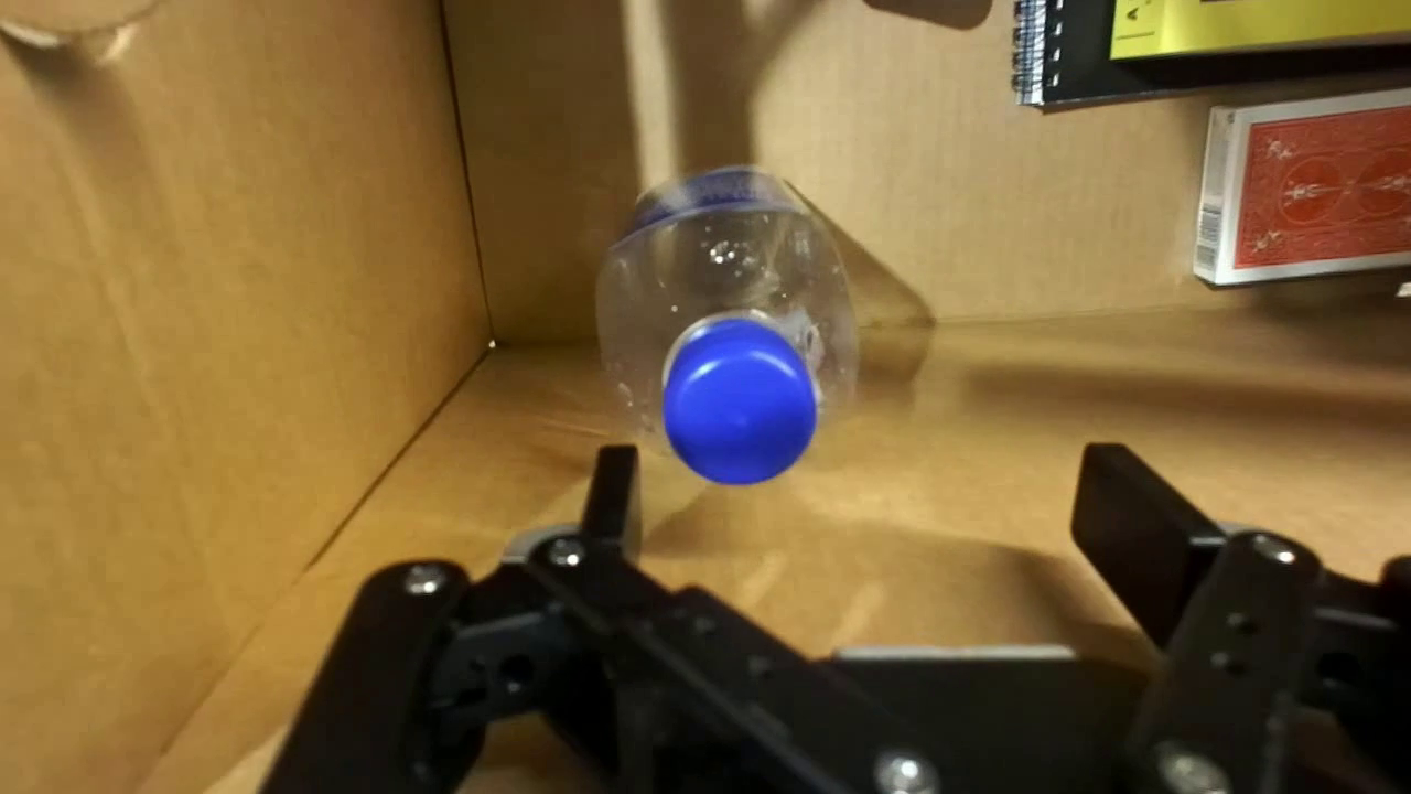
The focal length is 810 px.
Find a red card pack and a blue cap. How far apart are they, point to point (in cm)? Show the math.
Red card pack: at (1305, 183), depth: about 30.2 cm
Blue cap: at (736, 400), depth: about 15.1 cm
Gap across the image: about 23.2 cm
Depth gap = 30.2 - 15.1 = 15.1 cm
Straight-line distance = sqrt(gap across the image^2 + depth gap^2) = sqrt(23.2^2 + 15.1^2) = 27.7 cm
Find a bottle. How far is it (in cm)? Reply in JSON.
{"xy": [728, 329], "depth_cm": 15.7}
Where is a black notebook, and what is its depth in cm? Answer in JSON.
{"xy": [1065, 70], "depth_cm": 29.2}
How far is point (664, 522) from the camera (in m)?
0.189
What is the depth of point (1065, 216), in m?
0.322
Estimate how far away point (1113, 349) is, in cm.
29.4
